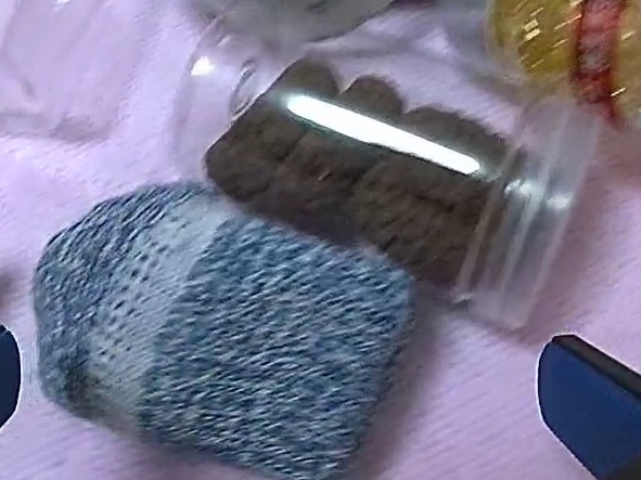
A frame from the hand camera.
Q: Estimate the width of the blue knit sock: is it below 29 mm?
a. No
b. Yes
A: a
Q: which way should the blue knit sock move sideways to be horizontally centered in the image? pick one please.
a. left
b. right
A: b
